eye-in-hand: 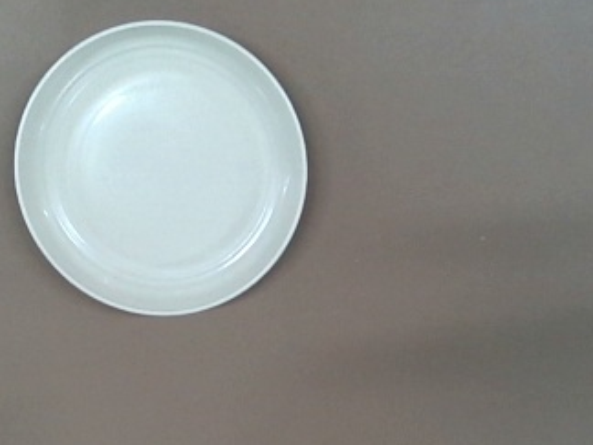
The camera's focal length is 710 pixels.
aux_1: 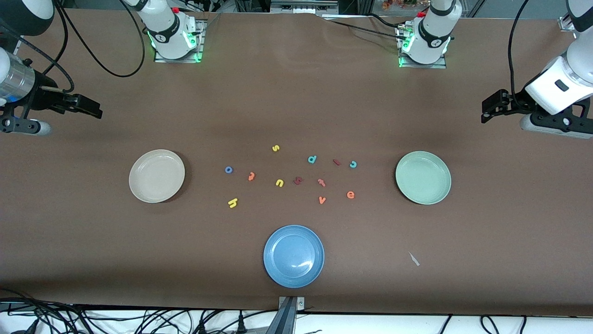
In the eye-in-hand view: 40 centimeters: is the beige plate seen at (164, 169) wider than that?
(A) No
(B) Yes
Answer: (A)
